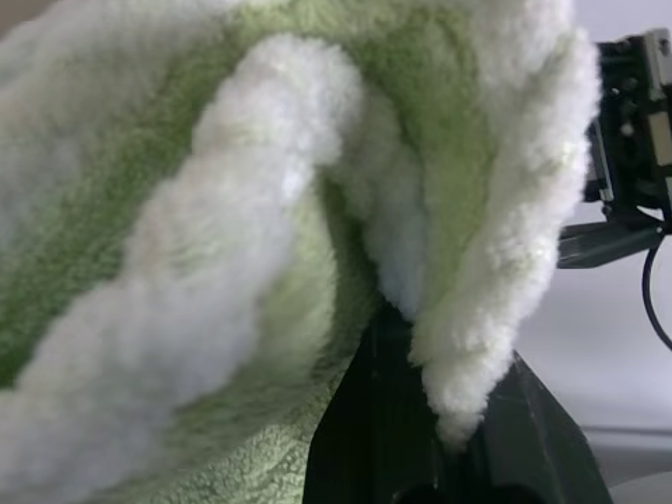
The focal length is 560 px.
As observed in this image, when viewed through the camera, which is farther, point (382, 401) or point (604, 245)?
point (604, 245)

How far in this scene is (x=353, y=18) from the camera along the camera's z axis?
64mm

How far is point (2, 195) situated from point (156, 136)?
0.019 metres

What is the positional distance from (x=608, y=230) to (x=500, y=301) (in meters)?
0.161

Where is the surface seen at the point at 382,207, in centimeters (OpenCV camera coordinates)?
(0.6, -0.6, 7.5)

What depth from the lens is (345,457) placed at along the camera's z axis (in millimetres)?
62

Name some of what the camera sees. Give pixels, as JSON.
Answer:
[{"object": "towel", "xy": [202, 254]}]

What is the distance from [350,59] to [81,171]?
0.034 m

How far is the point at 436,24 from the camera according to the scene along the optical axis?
0.062 m

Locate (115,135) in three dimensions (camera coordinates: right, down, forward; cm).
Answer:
(-2.6, -1.4, 6.7)

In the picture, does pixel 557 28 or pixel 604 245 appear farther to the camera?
pixel 604 245

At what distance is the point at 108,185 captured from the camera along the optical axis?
0.220 feet

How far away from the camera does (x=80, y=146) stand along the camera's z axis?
6.6 cm

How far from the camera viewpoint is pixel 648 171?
195mm

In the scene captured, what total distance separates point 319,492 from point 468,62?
0.164ft

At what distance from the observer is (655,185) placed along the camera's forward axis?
194 millimetres

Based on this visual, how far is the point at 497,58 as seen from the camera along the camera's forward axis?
5.8cm
